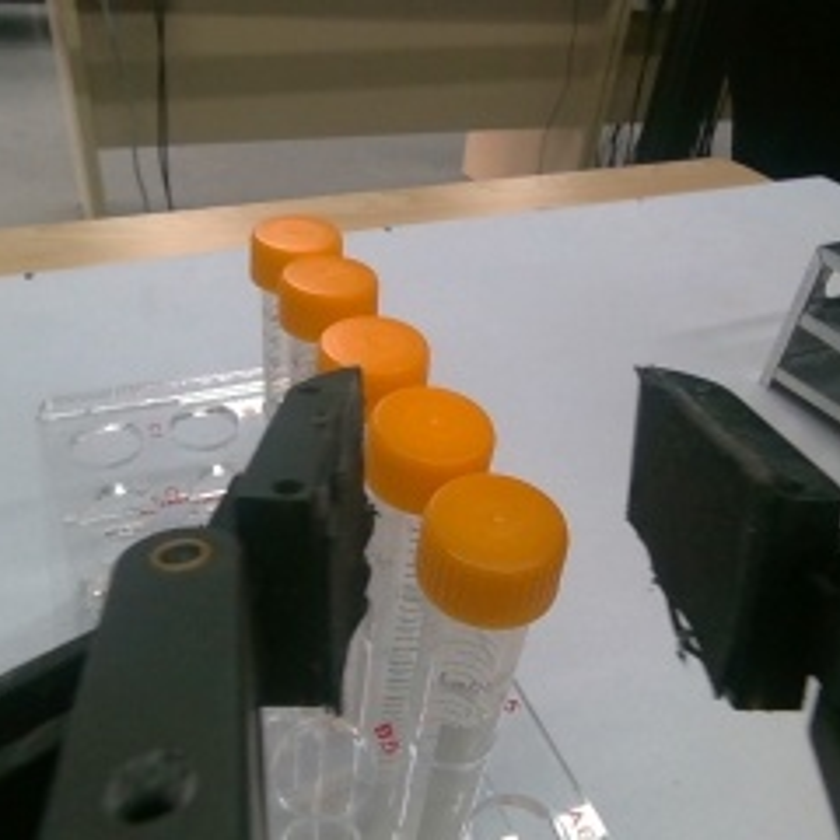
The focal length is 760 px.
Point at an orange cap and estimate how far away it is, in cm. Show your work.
Pixel: (491, 533)
Edge pixels: (481, 623), (502, 478)
Apparent span = sqrt((502 - 481)^2 + (623 - 478)^2) = 147 px
Physical span ≈ 2.0 cm
Distance from the camera = focal length * physical span / apparent span = 760 * 2.0 / 147 = 10.3 cm
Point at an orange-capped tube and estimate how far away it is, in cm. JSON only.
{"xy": [376, 341], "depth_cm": 13.8}
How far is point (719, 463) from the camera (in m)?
0.085
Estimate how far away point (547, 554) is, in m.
0.101
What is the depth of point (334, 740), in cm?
13.3
